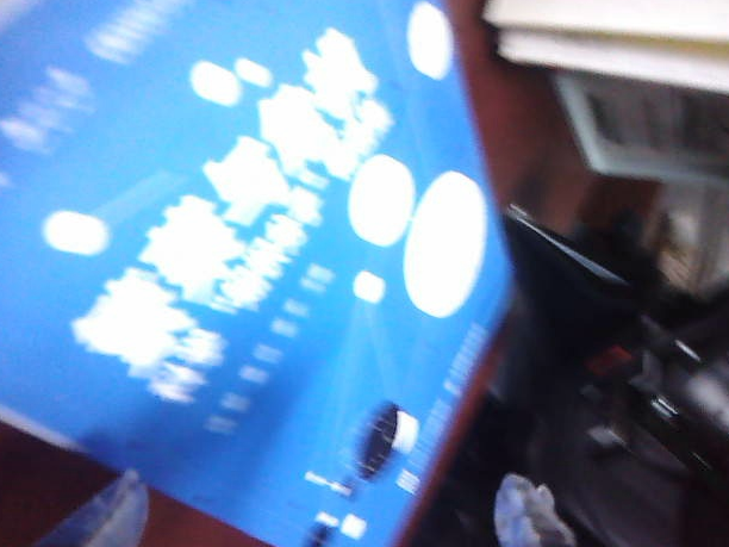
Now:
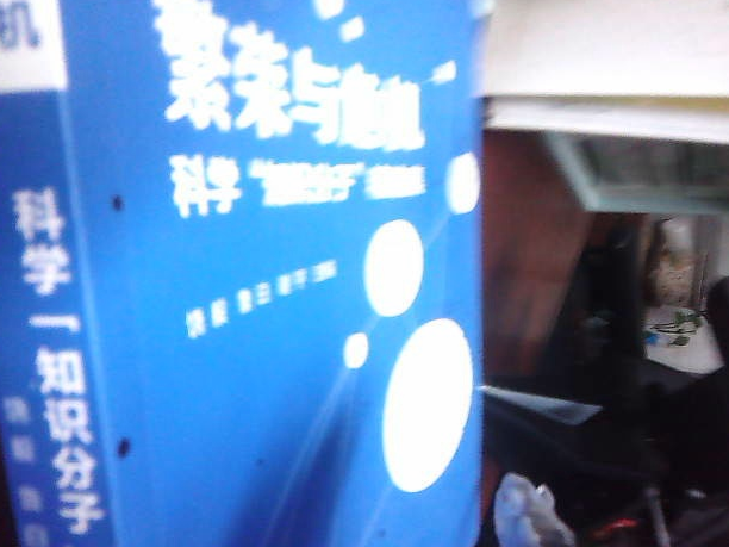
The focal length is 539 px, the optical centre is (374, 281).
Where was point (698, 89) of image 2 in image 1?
[699, 31]
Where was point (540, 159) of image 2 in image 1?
[550, 110]
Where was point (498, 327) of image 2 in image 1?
hidden
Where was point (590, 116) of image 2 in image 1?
[595, 53]
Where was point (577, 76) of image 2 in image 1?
[586, 11]
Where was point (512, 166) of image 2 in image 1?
[520, 111]
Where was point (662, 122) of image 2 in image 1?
[664, 64]
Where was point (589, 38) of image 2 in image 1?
out of view
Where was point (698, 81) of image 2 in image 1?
[700, 23]
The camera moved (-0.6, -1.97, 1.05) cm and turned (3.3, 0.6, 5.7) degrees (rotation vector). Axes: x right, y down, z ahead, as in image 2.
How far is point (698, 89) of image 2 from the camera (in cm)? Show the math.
Match in image 1: (699, 31)
Lens distortion: small
Without the rotation = (699, 31) rotated by (-3.3, -0.6, -5.7) degrees = (659, 40)
Parallax in y = 40 - 89 = -49 px
Pixels from centre = 40 - 281 = -241 px
Depth = (focal length × move down - pixels from centre × move ahead) / parallax = (539 × (-1.97) - (-241) × 1.05) / (-49) = (-1061.83 - (-253.05)) / (-49) = -808.78 / (-49) = 16.5 cm
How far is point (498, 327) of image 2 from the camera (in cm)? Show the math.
Match in image 1: hidden, so can't triangulate
Depth by eye ≈ 28.7 cm
